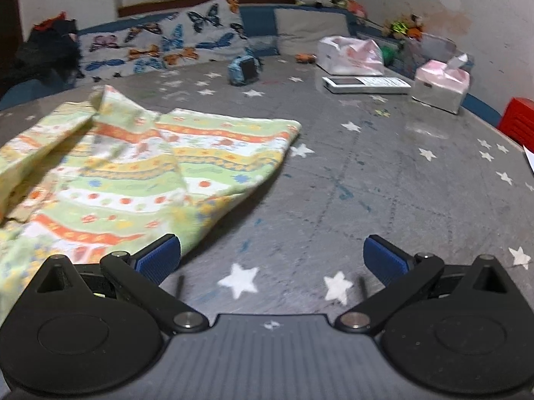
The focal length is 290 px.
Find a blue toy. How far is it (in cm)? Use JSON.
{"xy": [242, 69], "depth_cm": 42.7}
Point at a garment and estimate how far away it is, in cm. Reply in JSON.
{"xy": [126, 171], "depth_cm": 24.8}
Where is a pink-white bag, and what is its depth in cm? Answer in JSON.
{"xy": [350, 55], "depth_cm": 48.2}
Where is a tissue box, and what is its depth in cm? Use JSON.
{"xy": [442, 85], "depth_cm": 38.2}
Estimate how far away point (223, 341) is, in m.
0.05
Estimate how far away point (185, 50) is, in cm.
166.6
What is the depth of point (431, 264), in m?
0.08
